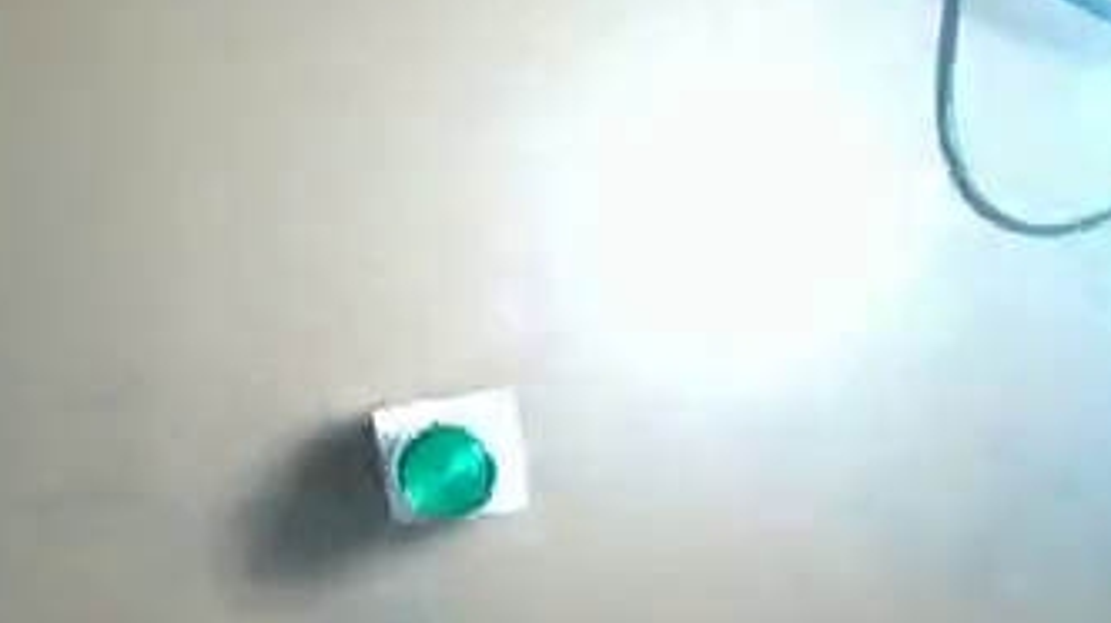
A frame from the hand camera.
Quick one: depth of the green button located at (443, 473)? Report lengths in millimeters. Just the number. 305
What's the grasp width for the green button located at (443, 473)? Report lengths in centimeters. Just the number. 2.4
